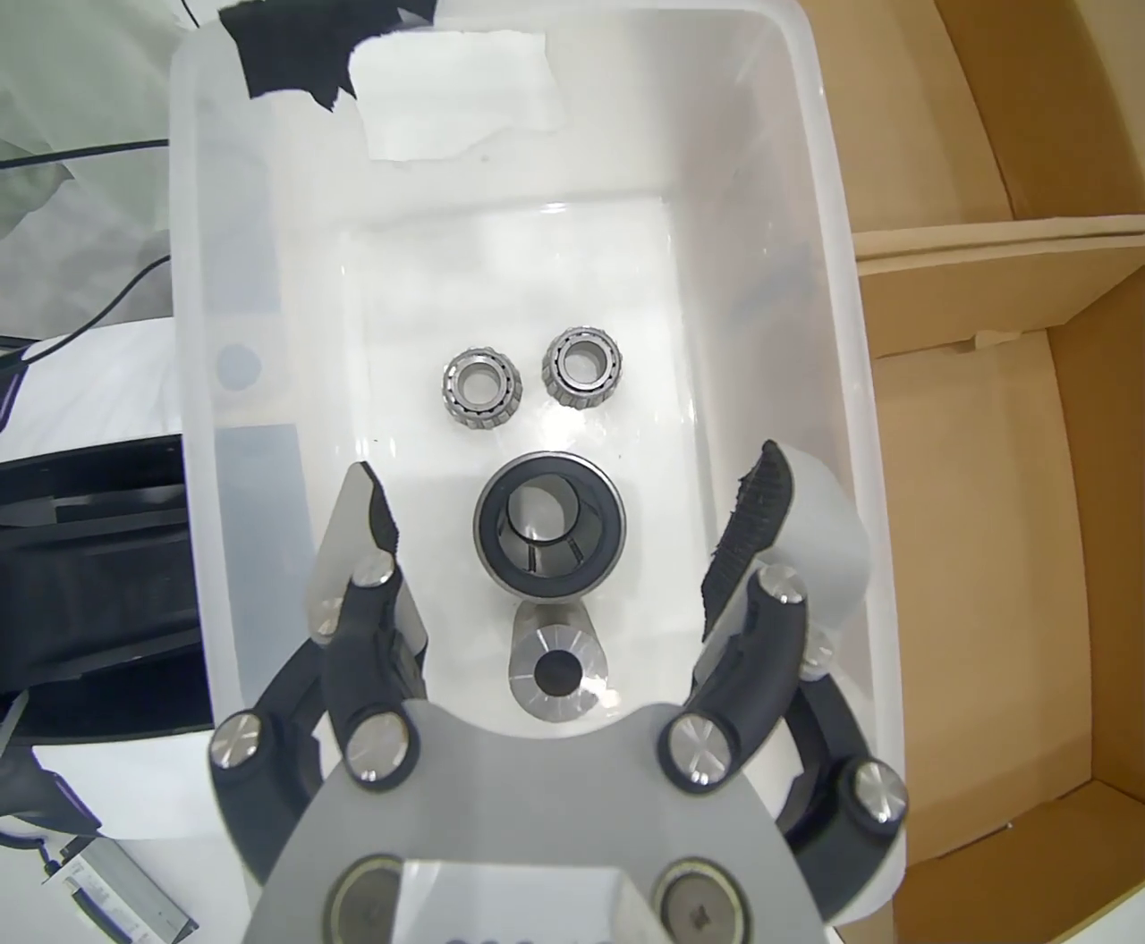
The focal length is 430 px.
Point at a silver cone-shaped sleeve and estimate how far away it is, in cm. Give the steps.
Location: (555, 669)
Edge pixels: (510, 661), (606, 661)
Span in pixels = 606 - 510 = 96 px
True span ≈ 3.6 cm
Depth = focal length × true span / span in pixels = 430 × 3.6 / 96 = 16.1 cm
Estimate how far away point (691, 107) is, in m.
0.17
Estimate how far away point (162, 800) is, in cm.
39.8
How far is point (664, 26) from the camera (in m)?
0.13
